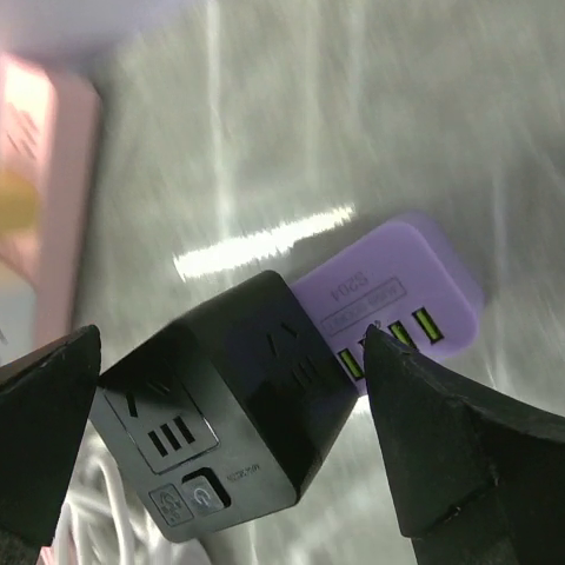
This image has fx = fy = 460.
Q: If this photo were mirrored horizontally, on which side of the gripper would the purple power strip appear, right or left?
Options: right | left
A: left
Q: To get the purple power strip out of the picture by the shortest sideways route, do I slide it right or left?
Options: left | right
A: right
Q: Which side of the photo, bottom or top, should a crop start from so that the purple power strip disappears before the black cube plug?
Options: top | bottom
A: top
